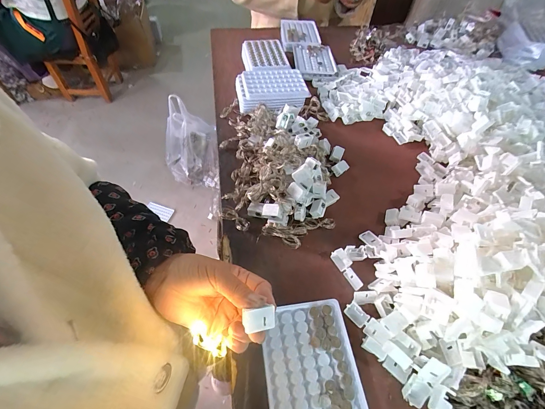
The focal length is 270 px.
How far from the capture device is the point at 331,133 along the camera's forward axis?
0.524m

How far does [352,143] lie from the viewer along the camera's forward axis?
1.670ft

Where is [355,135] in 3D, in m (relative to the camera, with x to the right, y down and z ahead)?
(0.162, -0.135, 0.527)

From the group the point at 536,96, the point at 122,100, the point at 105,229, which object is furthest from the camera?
the point at 122,100

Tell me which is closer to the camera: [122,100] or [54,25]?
[54,25]

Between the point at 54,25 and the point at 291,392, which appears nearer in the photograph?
the point at 291,392

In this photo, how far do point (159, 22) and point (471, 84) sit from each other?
2.293 meters

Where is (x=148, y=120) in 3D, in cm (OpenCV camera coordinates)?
(-74.1, -50.4, 161.7)

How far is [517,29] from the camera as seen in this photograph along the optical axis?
710 millimetres

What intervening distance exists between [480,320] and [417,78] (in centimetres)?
49.9

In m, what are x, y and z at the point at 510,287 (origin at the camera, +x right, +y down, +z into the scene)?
(0.257, 0.089, 0.291)

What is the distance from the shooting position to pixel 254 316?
8.94 inches

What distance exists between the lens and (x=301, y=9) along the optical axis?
0.889 m

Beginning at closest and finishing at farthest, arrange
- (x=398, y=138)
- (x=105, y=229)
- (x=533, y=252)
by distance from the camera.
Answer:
(x=105, y=229)
(x=533, y=252)
(x=398, y=138)

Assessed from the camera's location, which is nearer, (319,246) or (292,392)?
(292,392)

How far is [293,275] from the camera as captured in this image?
35.7 cm

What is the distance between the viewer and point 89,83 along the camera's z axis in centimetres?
167.3

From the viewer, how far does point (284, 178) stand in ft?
1.329

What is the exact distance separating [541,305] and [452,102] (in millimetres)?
372

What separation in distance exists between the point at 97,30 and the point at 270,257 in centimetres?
180.7

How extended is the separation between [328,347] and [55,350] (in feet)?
0.798

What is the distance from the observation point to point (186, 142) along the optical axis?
1.239 metres

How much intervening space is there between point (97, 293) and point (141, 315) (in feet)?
0.144
